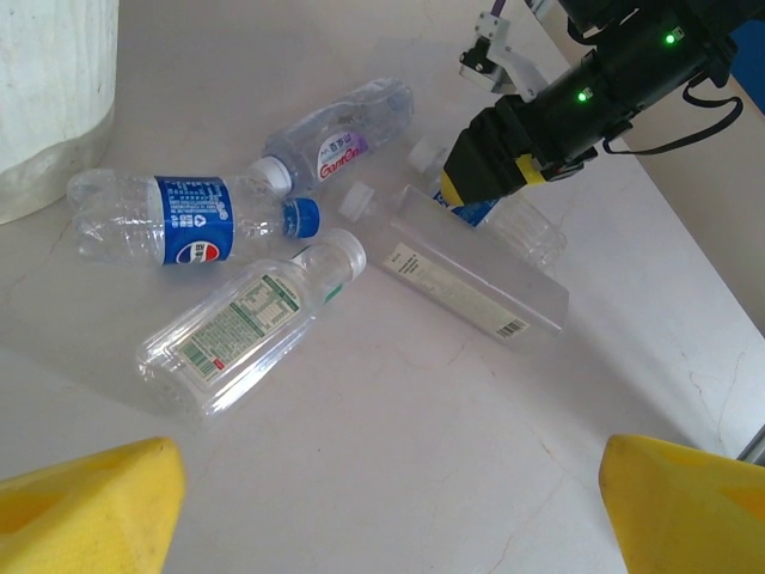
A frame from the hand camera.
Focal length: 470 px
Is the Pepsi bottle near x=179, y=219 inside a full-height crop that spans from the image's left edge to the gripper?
yes
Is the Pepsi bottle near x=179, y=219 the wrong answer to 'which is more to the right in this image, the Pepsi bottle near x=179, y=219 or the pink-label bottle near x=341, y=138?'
yes
